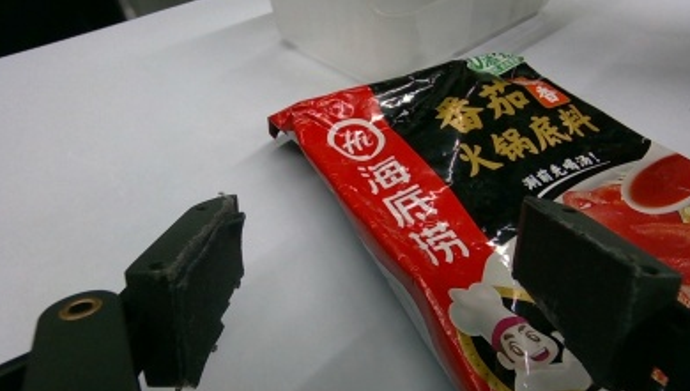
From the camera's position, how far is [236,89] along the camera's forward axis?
10.38 inches

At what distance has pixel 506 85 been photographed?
19.2 centimetres

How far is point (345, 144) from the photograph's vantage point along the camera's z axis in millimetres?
175

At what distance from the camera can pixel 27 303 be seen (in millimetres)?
152

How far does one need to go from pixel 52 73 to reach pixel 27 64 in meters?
0.03

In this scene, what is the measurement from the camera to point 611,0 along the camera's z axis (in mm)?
355

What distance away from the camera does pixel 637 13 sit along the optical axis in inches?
13.12

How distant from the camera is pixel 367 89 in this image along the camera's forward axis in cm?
19.3

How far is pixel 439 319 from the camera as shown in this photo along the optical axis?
105 mm

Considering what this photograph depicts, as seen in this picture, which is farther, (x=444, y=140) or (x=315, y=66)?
(x=315, y=66)

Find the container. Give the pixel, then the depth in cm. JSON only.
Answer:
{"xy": [395, 16], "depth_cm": 21.2}

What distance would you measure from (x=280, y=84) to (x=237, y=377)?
0.642ft

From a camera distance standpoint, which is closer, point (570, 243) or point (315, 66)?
point (570, 243)

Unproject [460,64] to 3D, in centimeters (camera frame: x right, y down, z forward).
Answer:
(6.3, -7.1, 20.8)

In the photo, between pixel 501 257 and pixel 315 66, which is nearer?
pixel 501 257

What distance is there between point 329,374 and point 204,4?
38.5cm

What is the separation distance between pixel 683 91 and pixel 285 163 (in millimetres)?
257

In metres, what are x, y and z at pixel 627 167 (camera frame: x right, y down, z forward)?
(0.118, -0.012, 0.160)
